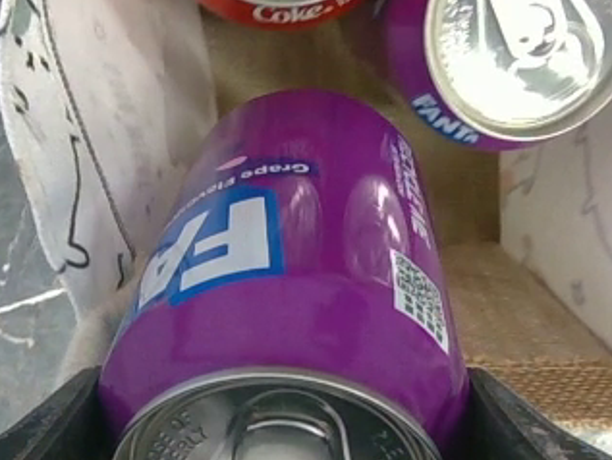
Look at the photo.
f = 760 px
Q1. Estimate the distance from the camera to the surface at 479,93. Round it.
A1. 0.19m

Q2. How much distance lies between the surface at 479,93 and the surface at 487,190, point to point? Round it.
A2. 0.12m

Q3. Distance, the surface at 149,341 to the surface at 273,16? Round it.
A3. 0.10m

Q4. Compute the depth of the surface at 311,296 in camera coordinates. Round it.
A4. 0.11m

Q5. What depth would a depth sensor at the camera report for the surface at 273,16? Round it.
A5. 0.18m

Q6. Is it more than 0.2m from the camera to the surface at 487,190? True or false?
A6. true

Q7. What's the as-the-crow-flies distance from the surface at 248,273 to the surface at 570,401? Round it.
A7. 0.11m

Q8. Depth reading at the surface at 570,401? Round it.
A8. 0.19m

